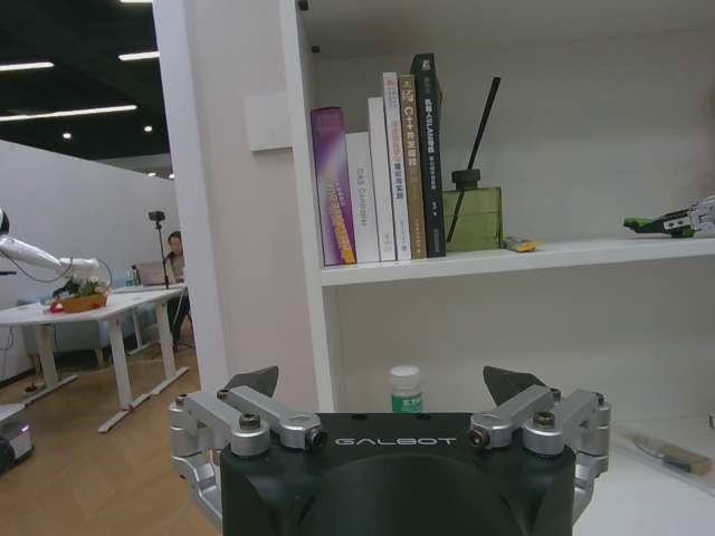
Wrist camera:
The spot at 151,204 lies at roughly 567.1 cm from the camera.
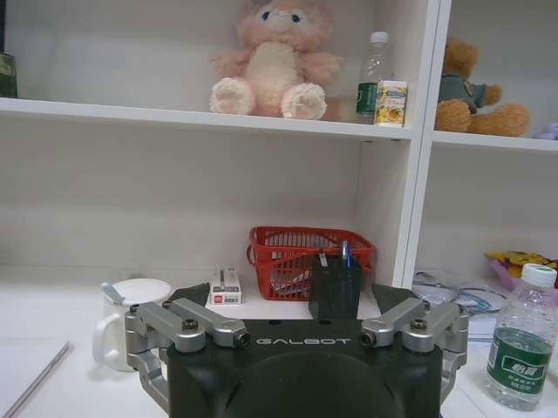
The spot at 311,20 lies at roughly 65.5 cm from the camera.
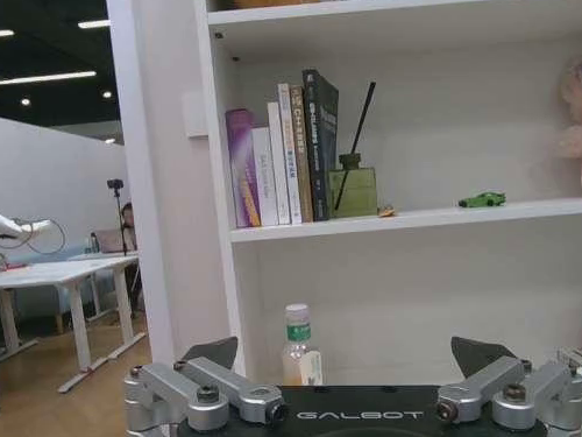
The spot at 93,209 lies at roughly 584.8 cm from the camera.
